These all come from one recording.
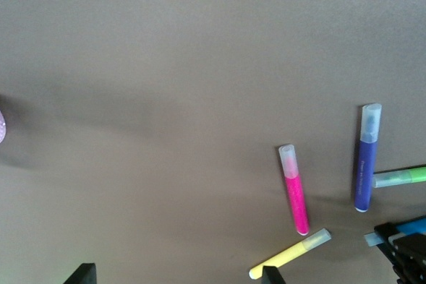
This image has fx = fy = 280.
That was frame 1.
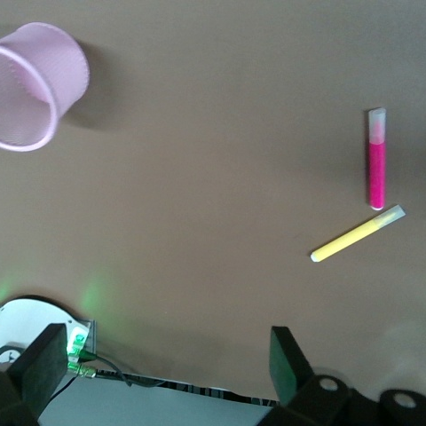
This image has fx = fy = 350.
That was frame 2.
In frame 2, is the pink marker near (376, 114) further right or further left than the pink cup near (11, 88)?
Right

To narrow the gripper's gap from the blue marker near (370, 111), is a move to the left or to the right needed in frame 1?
Right

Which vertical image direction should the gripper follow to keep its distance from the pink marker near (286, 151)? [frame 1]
Down

